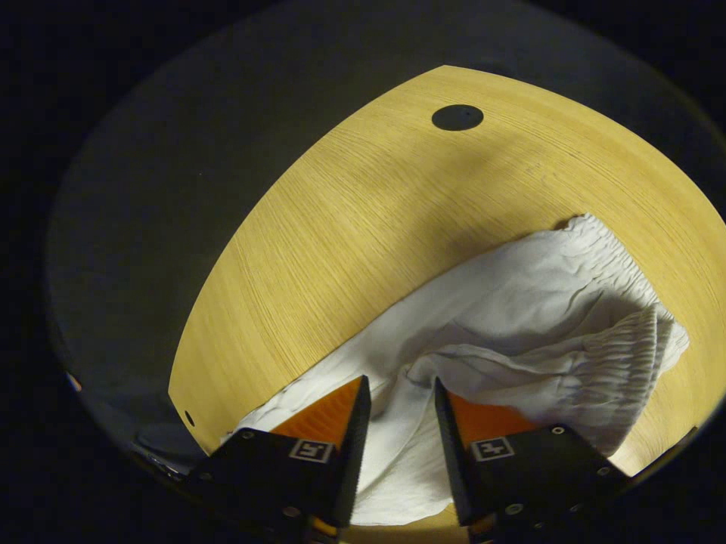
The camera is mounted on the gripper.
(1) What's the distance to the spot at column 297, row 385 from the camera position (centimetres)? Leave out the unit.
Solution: 19.4
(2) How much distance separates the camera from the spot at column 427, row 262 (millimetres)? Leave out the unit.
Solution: 172
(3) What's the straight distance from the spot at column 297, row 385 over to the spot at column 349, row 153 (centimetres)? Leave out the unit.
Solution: 28.0
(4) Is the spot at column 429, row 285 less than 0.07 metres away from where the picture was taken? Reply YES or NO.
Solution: NO
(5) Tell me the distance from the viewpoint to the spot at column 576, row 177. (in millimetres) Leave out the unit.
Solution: 125
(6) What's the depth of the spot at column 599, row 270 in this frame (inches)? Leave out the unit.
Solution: 3.9
